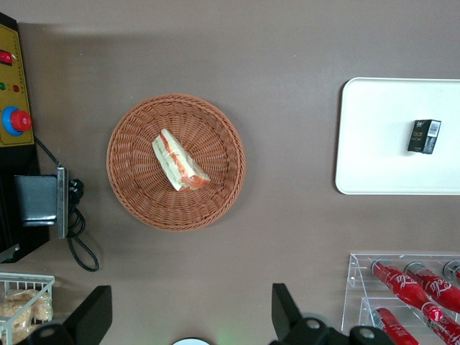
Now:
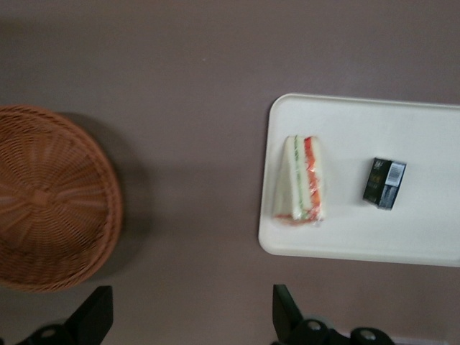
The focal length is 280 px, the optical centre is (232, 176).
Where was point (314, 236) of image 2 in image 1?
[374, 179]
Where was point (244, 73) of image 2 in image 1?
[323, 64]
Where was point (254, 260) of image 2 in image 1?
[332, 199]
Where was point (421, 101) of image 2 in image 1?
[447, 78]
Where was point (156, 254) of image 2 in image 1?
[261, 199]
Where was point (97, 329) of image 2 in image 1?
on the gripper
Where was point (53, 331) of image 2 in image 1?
on the gripper
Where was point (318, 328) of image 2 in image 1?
on the gripper
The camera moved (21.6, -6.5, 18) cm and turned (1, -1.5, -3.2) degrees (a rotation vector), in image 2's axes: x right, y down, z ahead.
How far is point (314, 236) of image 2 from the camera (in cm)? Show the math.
In image 1: (374, 179)
Lens distortion: small
Corrected for the turn = (374, 179) rotated by (-1, 1.5, 3.2) degrees = (383, 192)
Parallax in x = 383 − 314 = 69 px
Pixels from centre = 383 − 232 = 151 px
Depth = (focal length × move right − pixels from centre × move ahead) / parallax = (280 × 21.6 − 151 × 18) / 69 = (6048 − 2718) / 69 = 3330 / 69 = 48.3 cm
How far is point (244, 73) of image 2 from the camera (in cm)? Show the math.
In image 1: (323, 64)
Lens distortion: small
Corrected for the turn = (323, 64) rotated by (-1, 1.5, 3.2) degrees = (337, 74)
Parallax in x = 337 − 244 = 93 px
Pixels from centre = 337 − 232 = 105 px
Depth = (focal length × move right − pixels from centre × move ahead) / parallax = (280 × 21.6 − 105 × 18) / 93 = (6048 − 1890) / 93 = 4158 / 93 = 44.7 cm
